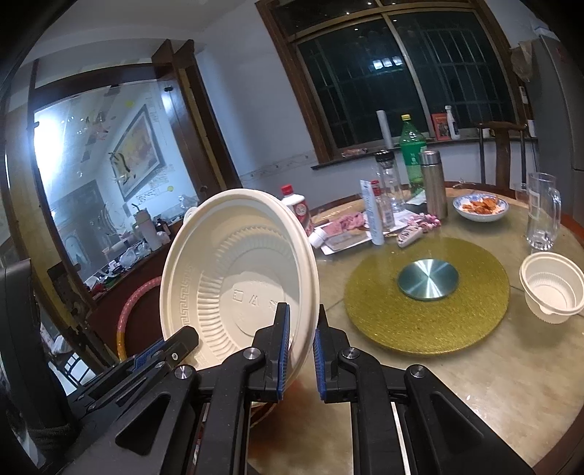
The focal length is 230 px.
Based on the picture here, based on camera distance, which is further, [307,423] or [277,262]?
[307,423]

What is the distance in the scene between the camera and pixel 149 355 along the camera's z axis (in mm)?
125

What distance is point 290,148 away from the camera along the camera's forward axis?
176.2 centimetres

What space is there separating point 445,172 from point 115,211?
2242 millimetres

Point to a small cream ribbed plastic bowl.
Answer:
(553, 287)

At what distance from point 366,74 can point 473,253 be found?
5.632ft

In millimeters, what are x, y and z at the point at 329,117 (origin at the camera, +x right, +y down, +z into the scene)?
(262, -1126, 1636)

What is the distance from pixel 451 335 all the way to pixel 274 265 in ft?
0.910

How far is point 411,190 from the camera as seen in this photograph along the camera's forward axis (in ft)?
2.476

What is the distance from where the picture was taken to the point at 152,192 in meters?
1.270

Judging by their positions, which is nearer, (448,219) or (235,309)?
(235,309)

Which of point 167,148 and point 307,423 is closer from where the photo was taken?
point 307,423

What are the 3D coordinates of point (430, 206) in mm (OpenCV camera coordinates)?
(374, -126, 548)

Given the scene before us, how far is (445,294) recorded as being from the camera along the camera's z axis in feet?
1.043

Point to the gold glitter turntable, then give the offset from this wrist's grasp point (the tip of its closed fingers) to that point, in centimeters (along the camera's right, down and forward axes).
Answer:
[427,303], offset (21.4, 5.0, 19.5)

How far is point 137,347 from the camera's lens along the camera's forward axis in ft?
2.907

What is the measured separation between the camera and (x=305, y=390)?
285mm

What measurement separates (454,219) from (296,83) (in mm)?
1594

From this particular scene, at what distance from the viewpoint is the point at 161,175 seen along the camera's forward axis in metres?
1.338
